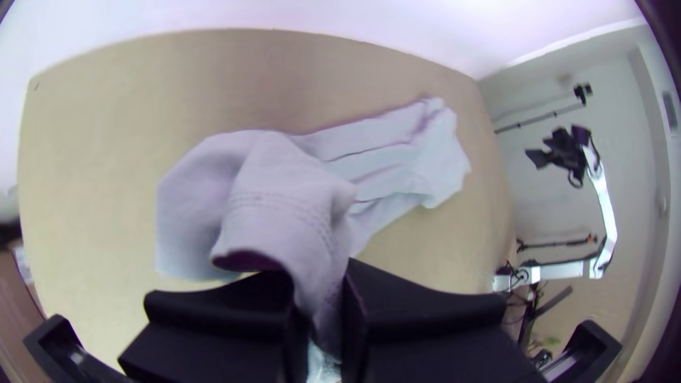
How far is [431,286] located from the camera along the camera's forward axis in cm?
41.9

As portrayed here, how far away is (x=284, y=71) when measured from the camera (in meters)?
0.316

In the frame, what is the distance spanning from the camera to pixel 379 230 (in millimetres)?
364

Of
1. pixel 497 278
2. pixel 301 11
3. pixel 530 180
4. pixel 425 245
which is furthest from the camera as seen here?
pixel 530 180

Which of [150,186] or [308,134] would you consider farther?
[308,134]

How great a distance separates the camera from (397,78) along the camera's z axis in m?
0.453

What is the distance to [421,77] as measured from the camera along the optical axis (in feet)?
1.671

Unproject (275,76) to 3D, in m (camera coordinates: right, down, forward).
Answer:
(-0.068, -0.163, 0.307)

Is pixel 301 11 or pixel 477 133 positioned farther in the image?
pixel 477 133

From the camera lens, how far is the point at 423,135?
414mm

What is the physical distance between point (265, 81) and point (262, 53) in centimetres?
5.1

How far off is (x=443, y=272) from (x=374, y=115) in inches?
13.36

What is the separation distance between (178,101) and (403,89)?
41.5 centimetres

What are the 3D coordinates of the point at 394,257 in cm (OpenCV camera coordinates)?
(11.2, 10.1, 37.4)

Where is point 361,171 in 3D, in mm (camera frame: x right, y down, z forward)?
(51, -31, 342)

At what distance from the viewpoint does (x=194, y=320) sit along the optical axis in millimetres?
37

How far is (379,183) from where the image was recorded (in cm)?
35.0

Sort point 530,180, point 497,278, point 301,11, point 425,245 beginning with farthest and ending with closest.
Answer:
point 530,180 → point 497,278 → point 425,245 → point 301,11

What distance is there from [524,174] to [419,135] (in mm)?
1653

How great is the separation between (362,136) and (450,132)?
23.4 cm

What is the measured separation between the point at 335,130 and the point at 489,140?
2.216ft

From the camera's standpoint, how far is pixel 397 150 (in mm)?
376
